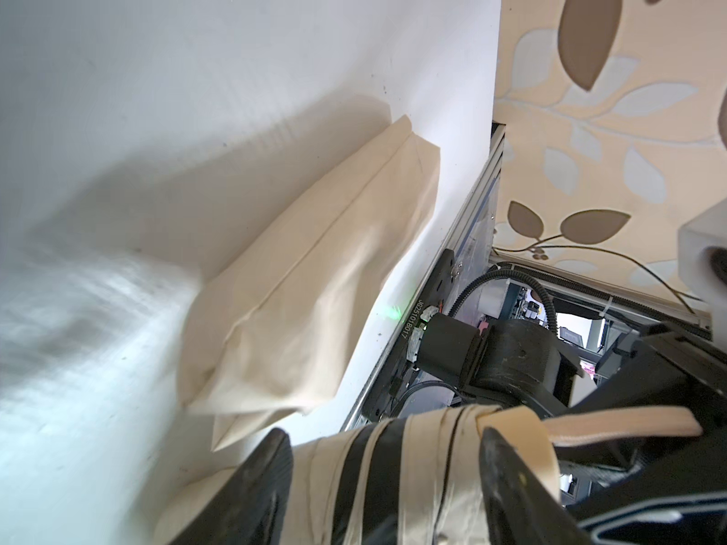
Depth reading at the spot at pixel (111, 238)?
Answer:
Looks like 9.2 centimetres.
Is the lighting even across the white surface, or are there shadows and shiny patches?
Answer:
It is uneven, with soft shadows and some bright, shiny patches on the white surface.
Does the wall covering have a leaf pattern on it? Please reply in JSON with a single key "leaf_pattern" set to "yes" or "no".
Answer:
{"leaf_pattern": "yes"}
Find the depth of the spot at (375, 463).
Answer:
11.9 centimetres from the camera.
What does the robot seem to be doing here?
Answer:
It seems to be handling a beige, black-striped item with its gripper at a white tabletop.
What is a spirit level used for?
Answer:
It is used to check whether a surface is perfectly horizontal or vertical.
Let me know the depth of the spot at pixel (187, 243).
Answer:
11.0 centimetres from the camera.
